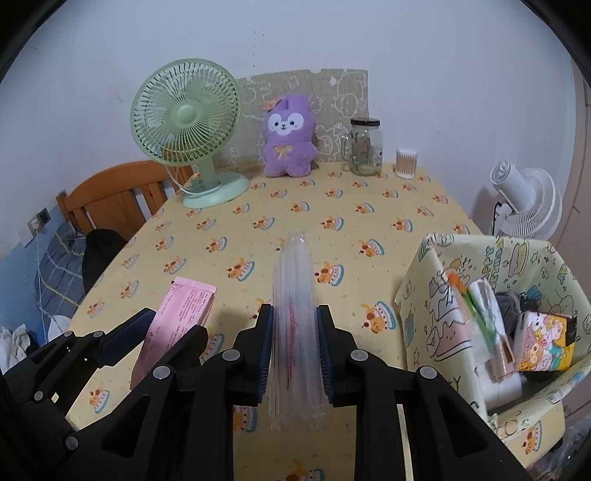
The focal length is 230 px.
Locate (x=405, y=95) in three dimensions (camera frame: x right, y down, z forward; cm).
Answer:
(31.1, -44.3, 46.1)

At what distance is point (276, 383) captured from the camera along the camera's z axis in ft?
0.274

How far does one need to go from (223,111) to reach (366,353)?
44.5cm

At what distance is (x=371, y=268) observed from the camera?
10.90 inches

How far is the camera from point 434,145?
0.537 metres

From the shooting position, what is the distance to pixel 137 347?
0.685 ft

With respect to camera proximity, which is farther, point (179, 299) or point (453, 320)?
point (179, 299)

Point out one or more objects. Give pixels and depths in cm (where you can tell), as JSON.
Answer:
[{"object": "clear plastic bag", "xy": [296, 314]}, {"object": "cartoon-print fabric basket", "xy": [435, 292], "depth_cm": 12.7}, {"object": "white fan", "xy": [523, 199]}]

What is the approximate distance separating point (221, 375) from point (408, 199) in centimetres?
45.8

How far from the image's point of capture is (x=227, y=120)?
1.225ft

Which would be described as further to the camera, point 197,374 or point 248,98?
point 248,98

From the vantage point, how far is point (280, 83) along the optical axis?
487 millimetres

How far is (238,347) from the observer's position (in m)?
0.083

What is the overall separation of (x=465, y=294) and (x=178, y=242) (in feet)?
1.384

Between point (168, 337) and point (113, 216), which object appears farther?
point (113, 216)

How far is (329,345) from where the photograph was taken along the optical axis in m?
0.083

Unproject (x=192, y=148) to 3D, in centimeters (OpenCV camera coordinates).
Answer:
(-19.1, -20.1, 36.6)

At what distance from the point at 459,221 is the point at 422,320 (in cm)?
31.4
